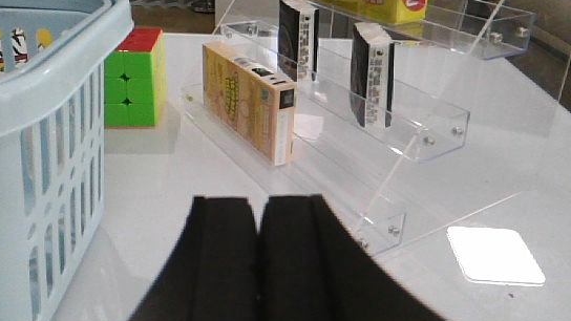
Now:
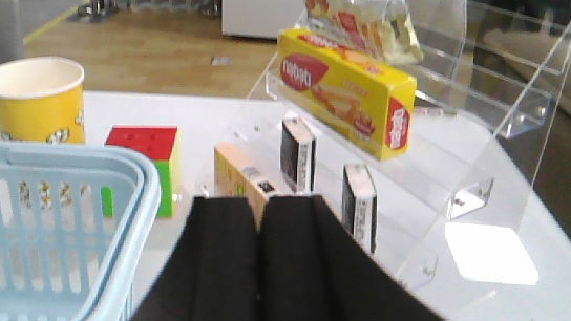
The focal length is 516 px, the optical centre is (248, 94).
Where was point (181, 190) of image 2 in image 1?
[165, 103]
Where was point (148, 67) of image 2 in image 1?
hidden
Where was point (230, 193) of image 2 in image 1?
[221, 92]
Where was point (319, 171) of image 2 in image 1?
[323, 58]
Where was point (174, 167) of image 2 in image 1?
[158, 67]
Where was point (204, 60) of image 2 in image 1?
hidden
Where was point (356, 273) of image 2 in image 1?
on the gripper
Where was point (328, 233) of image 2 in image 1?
on the gripper
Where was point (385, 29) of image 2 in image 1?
out of view
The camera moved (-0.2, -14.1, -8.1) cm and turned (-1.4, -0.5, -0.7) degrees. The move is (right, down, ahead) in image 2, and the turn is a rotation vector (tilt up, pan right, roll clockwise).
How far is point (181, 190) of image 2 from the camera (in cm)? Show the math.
Same point in image 1: (165, 103)
Lens distortion: small
Without the rotation = (165, 103) rotated by (1.4, 0.5, 0.7) degrees = (170, 89)
Shift in y = 89 - 190 = -101 px
Pixels from centre = 89 - 94 = -5 px
Depth = (focal length × move down - pixels from centre × move ahead) / shift = (516 × (-14.1) - (-5) × (-8.1)) / (-101) = (-7275.6 - 40.5) / (-101) = -7316.1 / (-101) = 72.4 cm
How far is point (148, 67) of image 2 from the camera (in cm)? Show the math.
Same point in image 1: hidden, so can't triangulate
Depth by eye ≈ 310.1 cm
